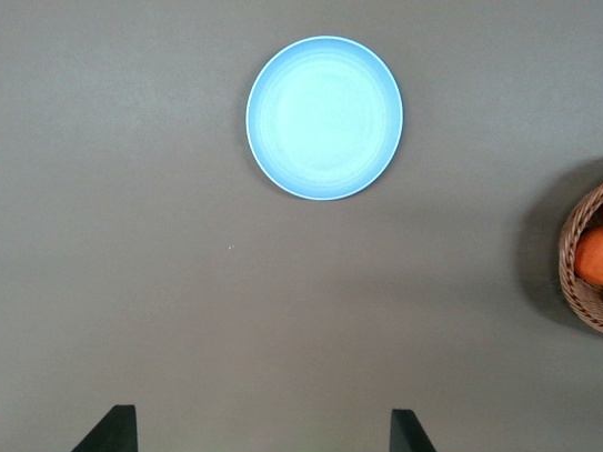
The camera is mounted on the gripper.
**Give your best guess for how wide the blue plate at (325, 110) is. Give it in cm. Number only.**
19.7

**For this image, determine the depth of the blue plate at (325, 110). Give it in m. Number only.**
0.558

